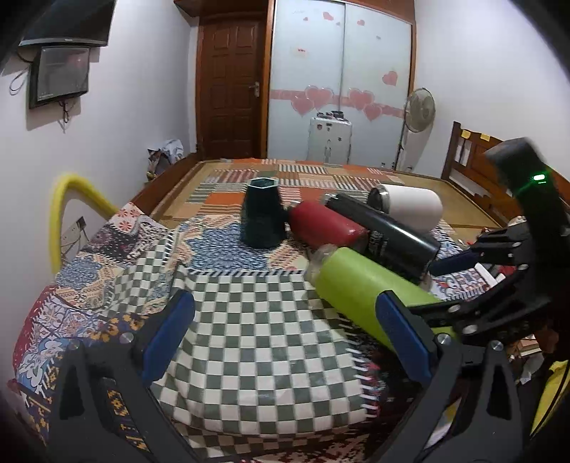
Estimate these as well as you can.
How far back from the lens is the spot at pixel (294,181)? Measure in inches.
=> 41.4in
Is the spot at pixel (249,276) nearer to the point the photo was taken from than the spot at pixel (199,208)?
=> yes
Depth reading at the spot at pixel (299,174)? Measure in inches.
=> 45.1in
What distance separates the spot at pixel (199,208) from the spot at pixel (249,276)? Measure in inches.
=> 24.3in
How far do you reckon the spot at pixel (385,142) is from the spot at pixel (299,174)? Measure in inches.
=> 59.6in
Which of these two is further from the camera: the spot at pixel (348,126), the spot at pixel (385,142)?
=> the spot at pixel (385,142)
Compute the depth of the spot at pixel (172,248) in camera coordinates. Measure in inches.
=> 13.0in
